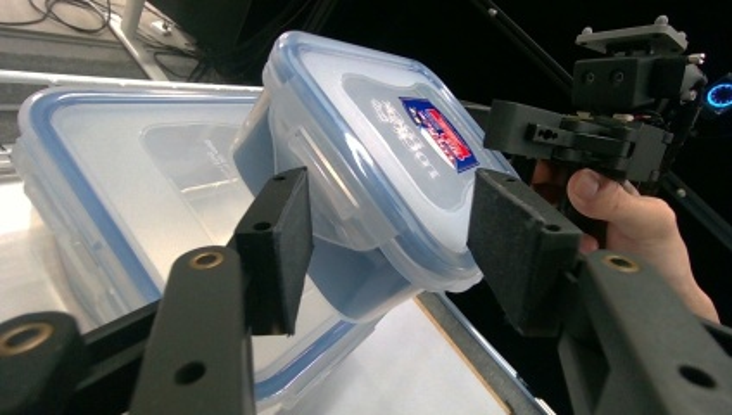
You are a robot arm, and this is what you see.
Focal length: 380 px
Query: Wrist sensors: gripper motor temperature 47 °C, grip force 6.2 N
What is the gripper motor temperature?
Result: 47 °C
Query: Say which is more distant from the camera: the red-and-blue label @ 444,134 or the spot at pixel 273,300.
Result: The red-and-blue label @ 444,134
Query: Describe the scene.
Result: Black gripper jaws are positioned around a clear plastic container with a lid, which is tilted over a larger, similar container. On the right, a person's hand holds a black mechanical device. Cables lie on the floor in the upper left.
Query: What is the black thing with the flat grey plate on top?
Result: It is a mechanical device, possibly another gripper, held in a person's hand.
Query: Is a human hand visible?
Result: Yes, on the right.
Query: Check whether the distance from the camera to the spot at pixel 655,222 exceeds 5 inches. Yes or no?
Result: Yes
Query: What is the depth value of the spot at pixel 358,360? (in inches)
Result: 18.1 inches
